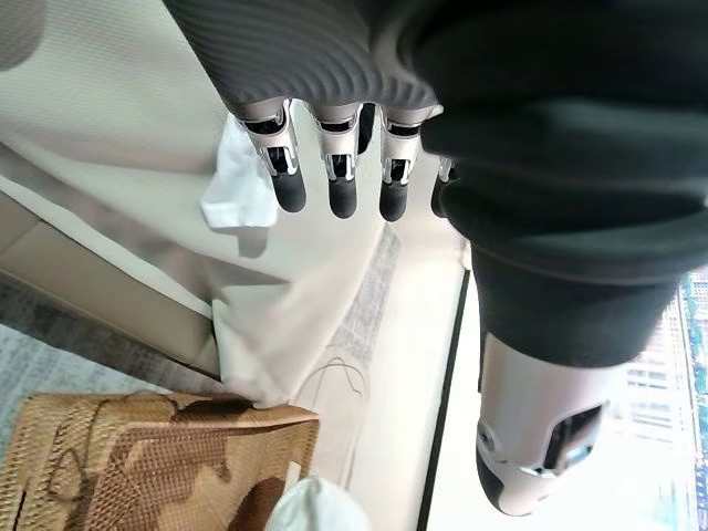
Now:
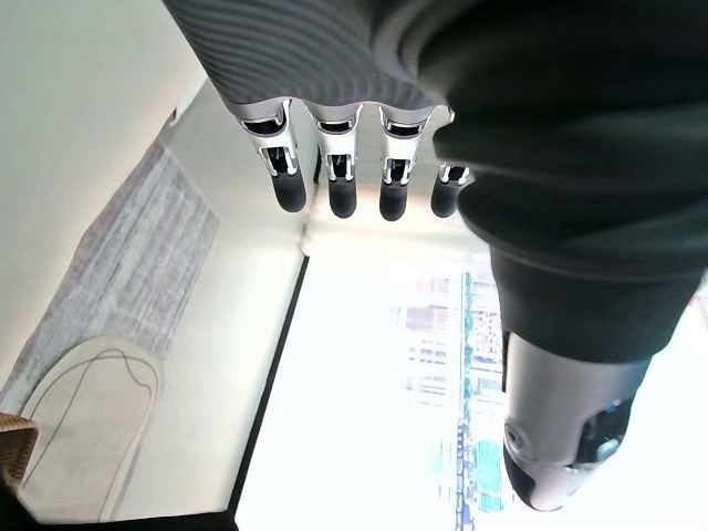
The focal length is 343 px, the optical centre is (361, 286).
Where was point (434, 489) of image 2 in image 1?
out of view
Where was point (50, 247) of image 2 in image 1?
[362, 260]
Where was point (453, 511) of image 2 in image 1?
out of view
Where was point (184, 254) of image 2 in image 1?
[378, 274]
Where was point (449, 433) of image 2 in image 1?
[683, 476]
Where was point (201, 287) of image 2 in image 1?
[391, 303]
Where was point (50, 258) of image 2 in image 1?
[359, 270]
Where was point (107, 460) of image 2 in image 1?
[335, 457]
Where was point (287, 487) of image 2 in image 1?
[475, 512]
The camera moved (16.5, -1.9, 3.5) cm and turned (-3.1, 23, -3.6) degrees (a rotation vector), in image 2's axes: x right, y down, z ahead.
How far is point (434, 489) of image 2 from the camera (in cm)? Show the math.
Match in image 1: out of view, so can't triangulate
Estimated depth ≈ 181.1 cm
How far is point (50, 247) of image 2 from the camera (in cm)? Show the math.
Match in image 1: (362, 260)
Lens distortion: small
Without the rotation = (362, 260) rotated by (3.1, -23, 3.6) degrees = (219, 233)
Disparity in x = 219 − 50 = 169 px
Pixels from centre = 219 − 361 = -142 px
Depth = (focal length × move right − pixels from centre × move ahead) ÷ disparity = (343 × 16.5 − (-142) × 3.5) ÷ 169 = (5659.5 − (-497)) ÷ 169 = 6156.5 ÷ 169 = 36.4 cm
